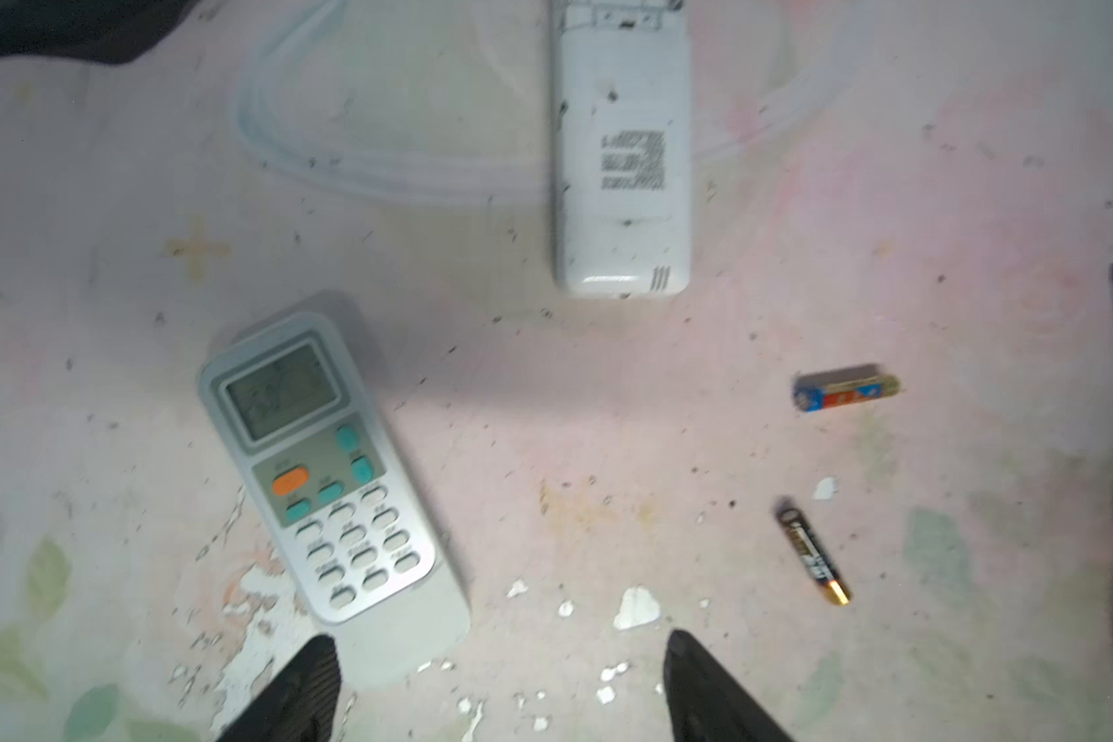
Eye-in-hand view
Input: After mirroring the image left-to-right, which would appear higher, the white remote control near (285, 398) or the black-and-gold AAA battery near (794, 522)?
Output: the white remote control
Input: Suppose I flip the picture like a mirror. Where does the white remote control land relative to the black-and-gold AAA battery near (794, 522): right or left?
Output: right
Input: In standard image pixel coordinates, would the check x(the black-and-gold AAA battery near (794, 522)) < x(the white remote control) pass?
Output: no
